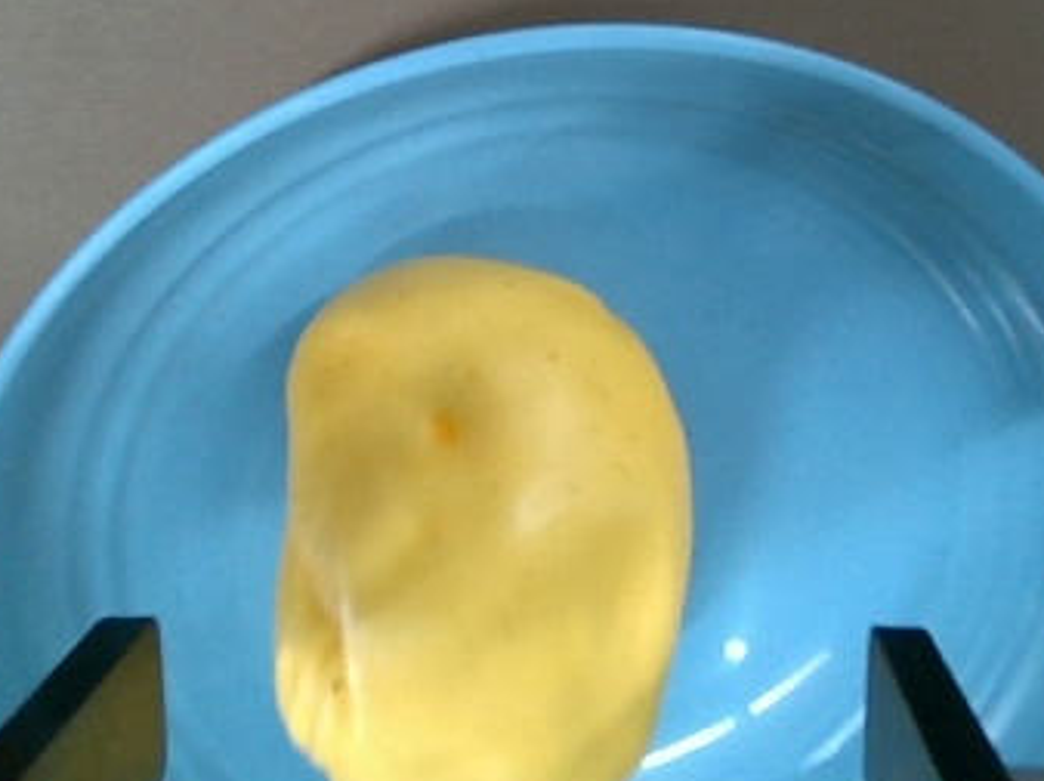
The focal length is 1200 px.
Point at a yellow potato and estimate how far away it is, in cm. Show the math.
Position in the image: (489, 486)
Endpoints: (283, 556), (687, 575)
Size in pixels = sqrt((687 - 283)^2 + (575 - 556)^2) = 404 px
Real size ≈ 5.8 cm
Distance from the camera = focal length * real size / size in pixels = 1200 * 5.8 / 404 = 17.2 cm
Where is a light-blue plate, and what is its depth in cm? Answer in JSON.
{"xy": [915, 362], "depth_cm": 20.4}
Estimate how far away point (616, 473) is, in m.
0.166
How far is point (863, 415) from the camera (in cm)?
20.8
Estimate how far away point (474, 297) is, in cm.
17.1
